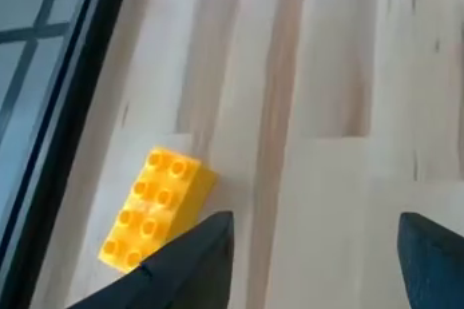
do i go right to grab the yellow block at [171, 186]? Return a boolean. false
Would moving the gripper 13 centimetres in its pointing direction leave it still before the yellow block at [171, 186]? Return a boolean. false
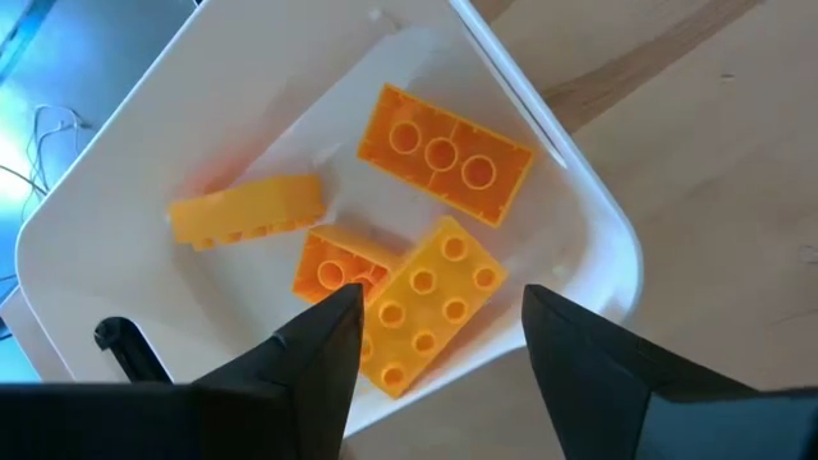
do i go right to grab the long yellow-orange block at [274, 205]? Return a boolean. false
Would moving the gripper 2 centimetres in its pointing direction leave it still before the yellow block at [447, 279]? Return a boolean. true
